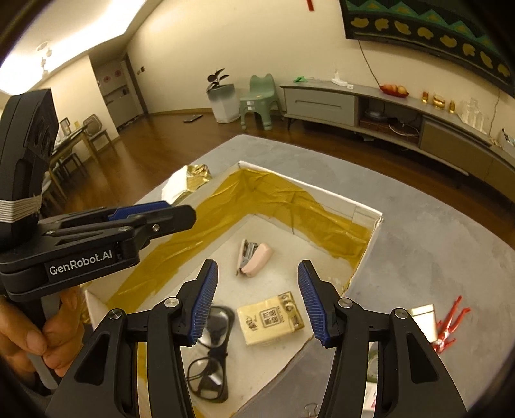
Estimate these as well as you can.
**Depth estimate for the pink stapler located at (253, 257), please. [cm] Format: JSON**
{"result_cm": 28.9}

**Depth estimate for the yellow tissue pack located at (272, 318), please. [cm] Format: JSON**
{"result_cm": 21.7}

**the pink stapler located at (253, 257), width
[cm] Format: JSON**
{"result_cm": 4.3}

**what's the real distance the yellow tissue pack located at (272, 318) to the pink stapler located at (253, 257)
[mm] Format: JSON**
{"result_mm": 99}

